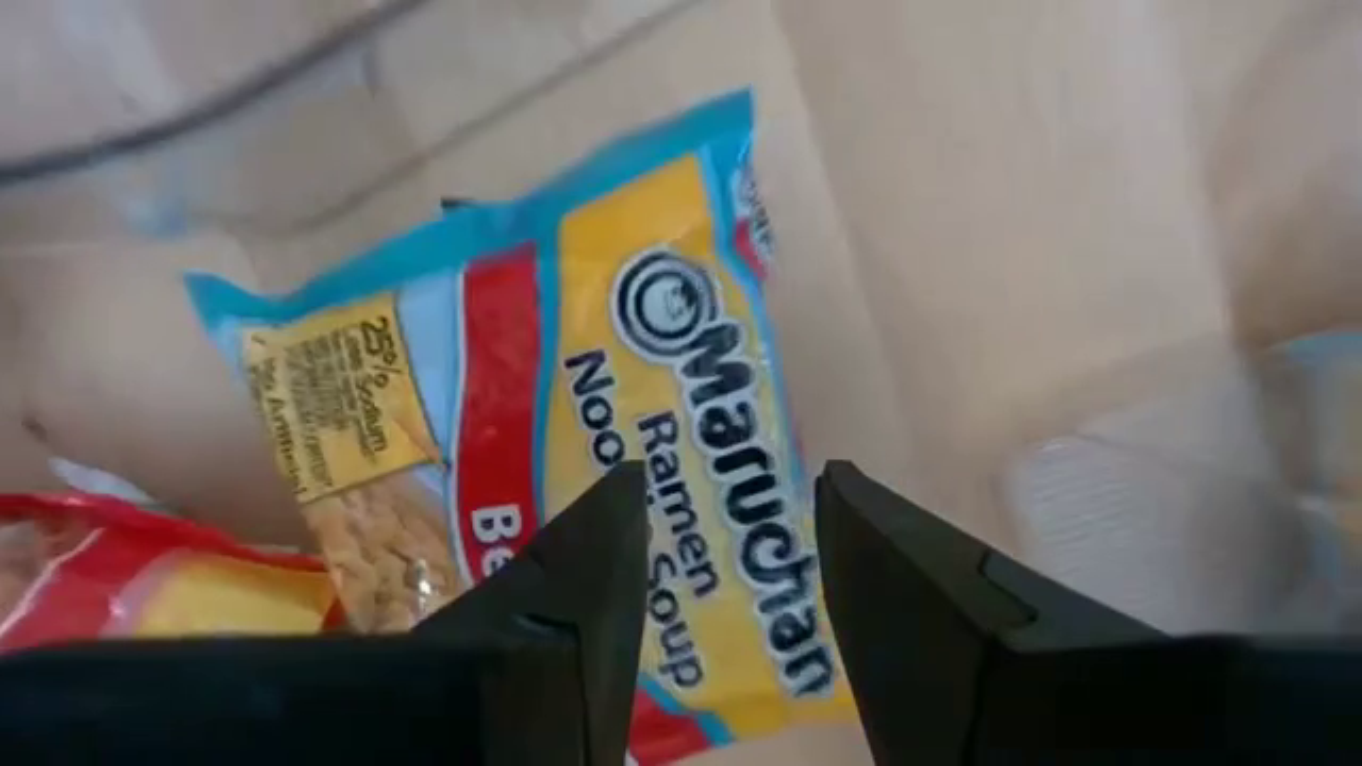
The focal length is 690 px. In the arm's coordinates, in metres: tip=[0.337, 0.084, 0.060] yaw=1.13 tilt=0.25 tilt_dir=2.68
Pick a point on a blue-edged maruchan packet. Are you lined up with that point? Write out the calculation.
Blue-edged maruchan packet: at (639, 426)
Going straight down, the gripper lands at: (732, 464)
Offset right in the image ≈ -0.018 m
Offset up in the image ≈ 0.008 m
Image right, in the arm's axes = (cos(yaw), sin(yaw)) = (cos(1.13), sin(1.13)) = (0.427, 0.904)
Image up, in the arm's axes = (-sin(yaw), cos(yaw)) = (-0.904, 0.427)
Move = offset right · image right + offset up · image up = -0.018 · (0.427, 0.904) + 0.008 · (-0.904, 0.427) = (-0.015, -0.013) m
New position = tip + move = (0.337, 0.084) + (-0.015, -0.013) = (0.322, 0.071) m
Distance to move = √((-0.015)² + (-0.013)²) = 0.01985 m
Lined up (within 0.02 m)? 0.01985 < 0.02, so yes
